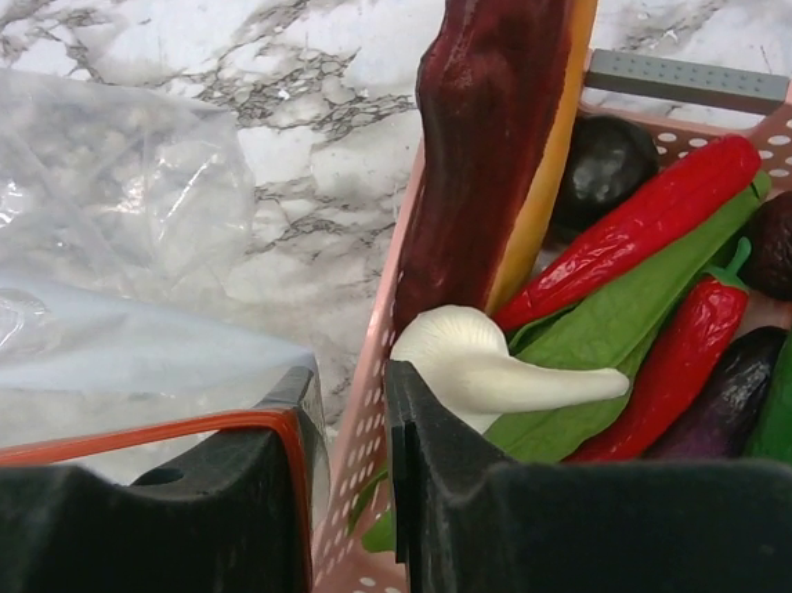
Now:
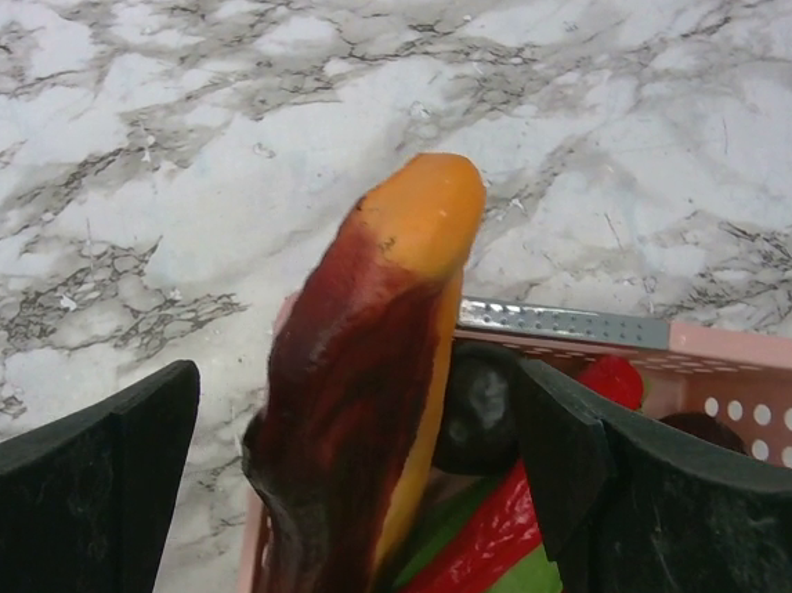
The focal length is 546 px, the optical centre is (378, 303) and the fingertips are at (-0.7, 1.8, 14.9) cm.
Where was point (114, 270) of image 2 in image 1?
[320, 71]
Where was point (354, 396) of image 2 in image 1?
[503, 48]
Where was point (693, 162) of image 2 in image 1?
out of view
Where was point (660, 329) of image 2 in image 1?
[779, 85]
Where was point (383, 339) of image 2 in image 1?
out of view
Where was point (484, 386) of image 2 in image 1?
[607, 142]
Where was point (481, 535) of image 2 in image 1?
[586, 244]
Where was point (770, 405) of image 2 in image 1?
out of view
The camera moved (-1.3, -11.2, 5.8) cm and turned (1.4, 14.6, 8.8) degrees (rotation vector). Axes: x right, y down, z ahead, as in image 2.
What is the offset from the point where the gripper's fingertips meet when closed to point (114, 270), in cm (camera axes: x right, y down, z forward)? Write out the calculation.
Match in image 1: (320, 71)
Lens distortion: small
Without the rotation = (320, 71) rotated by (-1.4, -14.6, -8.8) degrees = (137, 94)
Parallax in y = 94 - 270 = -176 px
Pixels from centre = 94 - 303 = -209 px
Depth = (focal length * move down - pixels from centre * move ahead) / parallax = (546 * (-11.2) - (-209) * 5.8) / (-176) = (-6115.2 - (-1212.2)) / (-176) = -4903 / (-176) = 27.9 cm
Right of the camera = (x - centre x) * depth / focal length = (114 - 378) * 27.9 / 546 = -13.5 cm
Down from the camera = (y - centre y) * depth / focal length = (270 - 303) * 27.9 / 546 = -1.7 cm
Offset = (right, down, depth) - fingertips = (-13.5, -1.7, 27.9) - (-0.7, 1.8, 14.9) = (-12.8, -3.5, 13.0) cm
Is that point where the fingertips would close? no
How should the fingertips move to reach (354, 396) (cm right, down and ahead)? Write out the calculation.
Match in image 1: (503, 48)
Lens distortion: small
Without the rotation = (503, 48) rotated by (-1.4, -14.6, -8.8) degrees = (324, 63)
Parallax in y = 63 - 396 = -333 px
Pixels from centre = 63 - 303 = -240 px
Depth = (focal length * move down - pixels from centre * move ahead) / parallax = (546 * (-11.2) - (-240) * 5.8) / (-333) = (-6115.2 - (-1392)) / (-333) = -4723.2 / (-333) = 14.2 cm
Right of the camera = (x - centre x) * depth / focal length = (354 - 378) * 14.2 / 546 = -0.6 cm
Down from the camera = (y - centre y) * depth / focal length = (396 - 303) * 14.2 / 546 = 2.4 cm
Offset = (right, down, depth) - fingertips = (-0.6, 2.4, 14.2) - (-0.7, 1.8, 14.9) = (0.1, 0.6, -0.7) cm
Is that point where the fingertips would close? yes
